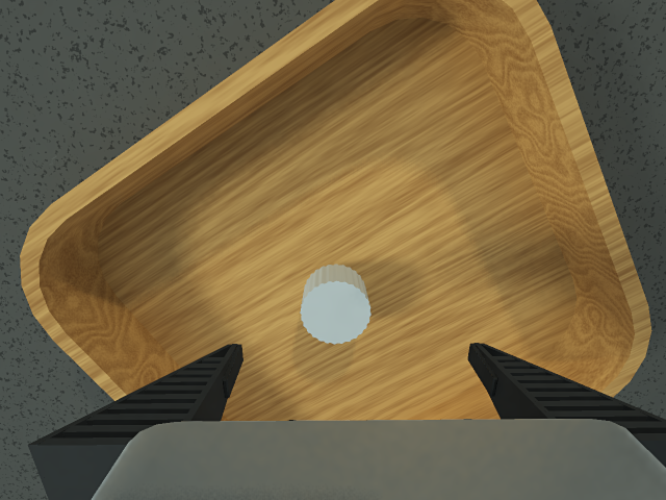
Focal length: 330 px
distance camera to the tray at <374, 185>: 0.167 m.
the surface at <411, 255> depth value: 0.178 m.
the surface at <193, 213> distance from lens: 0.170 m.
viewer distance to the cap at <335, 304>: 0.161 m.
